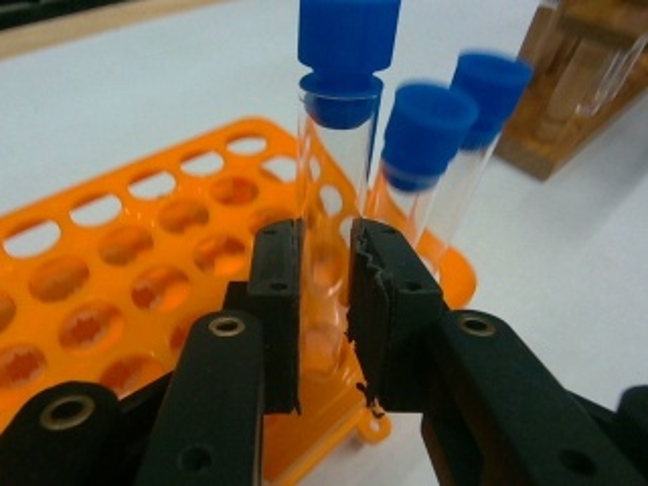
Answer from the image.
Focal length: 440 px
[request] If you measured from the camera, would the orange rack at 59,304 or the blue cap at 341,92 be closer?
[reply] The blue cap.
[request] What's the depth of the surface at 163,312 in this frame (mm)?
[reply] 127 mm.
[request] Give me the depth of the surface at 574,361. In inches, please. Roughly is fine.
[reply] 8 in.
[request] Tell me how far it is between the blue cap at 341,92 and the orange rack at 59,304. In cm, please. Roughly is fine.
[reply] 11 cm.
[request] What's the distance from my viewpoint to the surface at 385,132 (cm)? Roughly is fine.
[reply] 9 cm.
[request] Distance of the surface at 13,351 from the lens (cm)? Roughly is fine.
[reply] 11 cm.
